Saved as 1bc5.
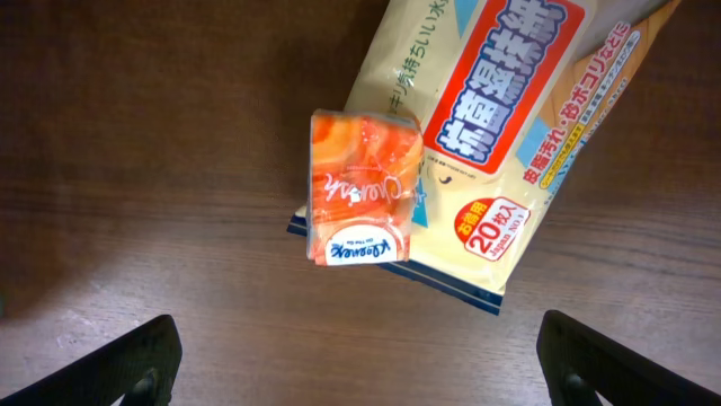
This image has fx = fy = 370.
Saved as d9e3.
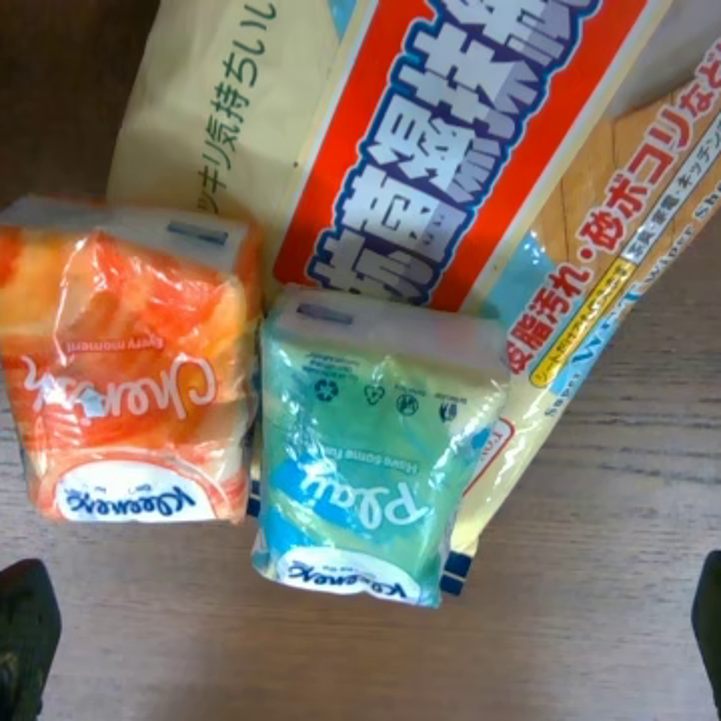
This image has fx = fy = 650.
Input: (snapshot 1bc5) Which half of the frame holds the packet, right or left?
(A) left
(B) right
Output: B
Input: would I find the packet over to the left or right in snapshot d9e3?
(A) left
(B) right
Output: A
